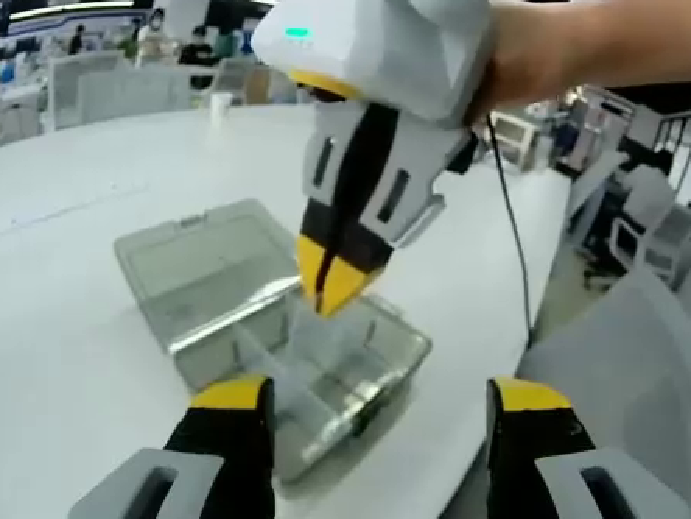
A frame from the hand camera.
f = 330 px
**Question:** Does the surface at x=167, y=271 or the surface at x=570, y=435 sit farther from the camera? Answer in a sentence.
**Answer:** That's the surface at x=167, y=271.

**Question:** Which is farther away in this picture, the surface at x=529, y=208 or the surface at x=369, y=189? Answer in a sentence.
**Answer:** It would be the surface at x=529, y=208.

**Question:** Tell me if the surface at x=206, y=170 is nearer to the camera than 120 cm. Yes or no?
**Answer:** yes

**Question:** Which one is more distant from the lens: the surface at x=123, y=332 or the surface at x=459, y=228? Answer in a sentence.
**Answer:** It would be the surface at x=459, y=228.

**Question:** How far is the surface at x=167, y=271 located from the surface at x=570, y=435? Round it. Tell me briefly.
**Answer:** Somewhere around 29 cm.

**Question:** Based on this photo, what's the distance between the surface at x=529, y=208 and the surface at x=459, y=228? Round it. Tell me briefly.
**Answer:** About 36 cm.

